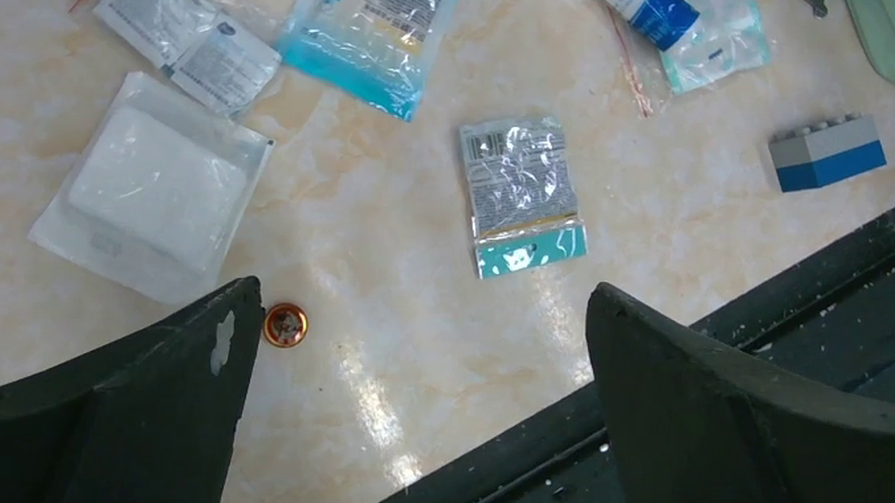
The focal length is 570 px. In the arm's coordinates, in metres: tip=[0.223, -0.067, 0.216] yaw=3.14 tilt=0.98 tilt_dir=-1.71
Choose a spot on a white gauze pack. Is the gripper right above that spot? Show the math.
White gauze pack: pixel (155, 184)
Spot straight below the gripper: (351, 289)
Offset right in the picture ~ -0.112 m
Offset up in the picture ~ 0.059 m
Picture right, in the arm's axes = (cos(yaw), sin(yaw)) = (cos(3.14), sin(3.14)) = (-1.000, 0.002)
Picture up, in the arm's axes = (-sin(yaw), cos(yaw)) = (-0.002, -1.000)
Move = offset right * picture right + offset up * picture up = -0.112 * (-1.000, 0.002) + 0.059 * (-0.002, -1.000) = (0.112, -0.059) m
New position = tip + move = (0.223, -0.067) + (0.112, -0.059) = (0.335, -0.126) m
Distance to move = sqrt(0.112**2 + (-0.059)**2) = 0.127 m
Lined up (within 0.02 m)? 0.127 >= 0.02, so no
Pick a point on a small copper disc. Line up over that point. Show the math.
Small copper disc: pixel (286, 324)
Spot straight below the gripper: (351, 289)
Offset right in the picture ~ -0.038 m
Offset up in the picture ~ -0.021 m
Picture right, in the arm's axes = (cos(yaw), sin(yaw)) = (cos(3.14), sin(3.14)) = (-1.000, 0.002)
Picture up, in the arm's axes = (-sin(yaw), cos(yaw)) = (-0.002, -1.000)
Move = offset right * picture right + offset up * picture up = -0.038 * (-1.000, 0.002) + (-0.021) * (-0.002, -1.000) = (0.038, 0.021) m
New position = tip + move = (0.223, -0.067) + (0.038, 0.021) = (0.261, -0.046) m
Distance to move = sqrt(0.038**2 + 0.021**2) = 0.043 m
Lined up before moving (within 0.02 m)? 0.043 >= 0.02, so no
